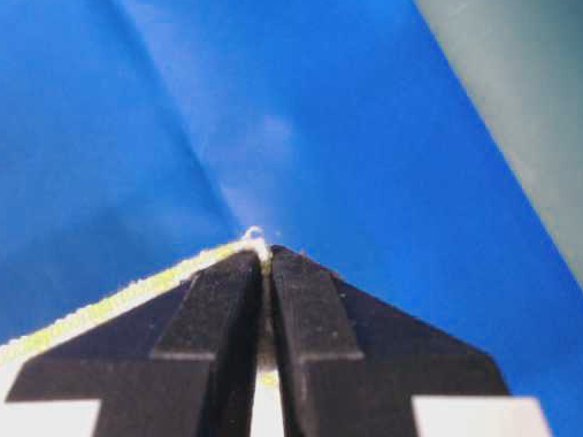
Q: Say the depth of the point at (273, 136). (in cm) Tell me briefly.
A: The estimated depth of the point at (273, 136) from the camera is 32.4 centimetres.
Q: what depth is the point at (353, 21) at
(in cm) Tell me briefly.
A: From where the picture was taken, the point at (353, 21) is about 34.5 centimetres away.
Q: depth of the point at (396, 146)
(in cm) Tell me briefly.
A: The z-distance from the camera to the point at (396, 146) is 32.7 centimetres.
